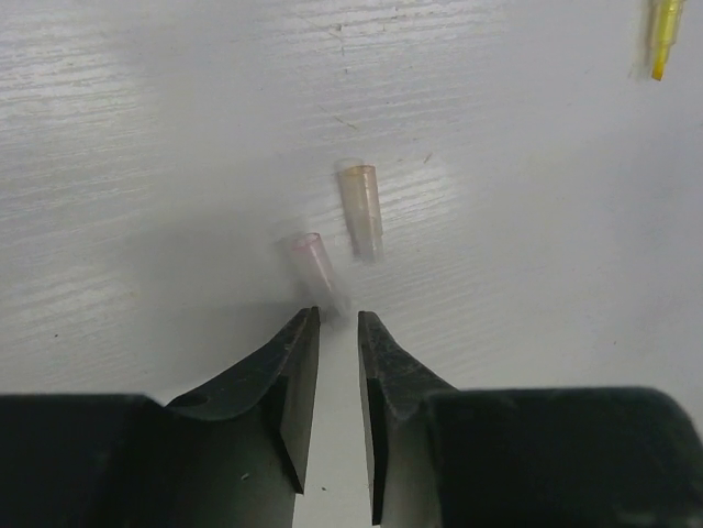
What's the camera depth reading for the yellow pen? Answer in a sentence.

The camera is 5.9 inches from the yellow pen.

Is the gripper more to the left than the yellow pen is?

Yes.

